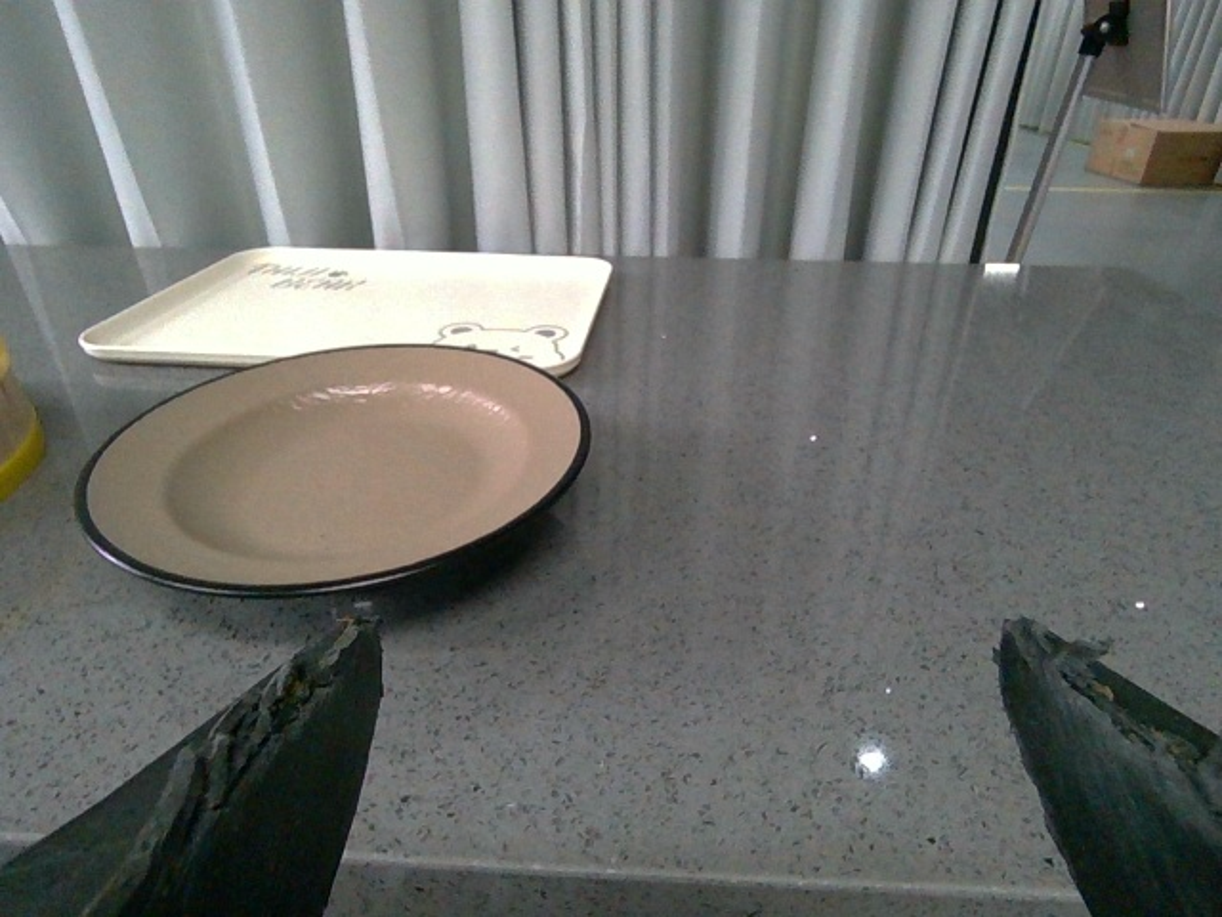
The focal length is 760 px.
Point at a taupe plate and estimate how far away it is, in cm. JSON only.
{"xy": [337, 469], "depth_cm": 38.9}
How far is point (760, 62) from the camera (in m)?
0.699
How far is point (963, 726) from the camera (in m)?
0.268
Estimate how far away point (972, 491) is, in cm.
40.6
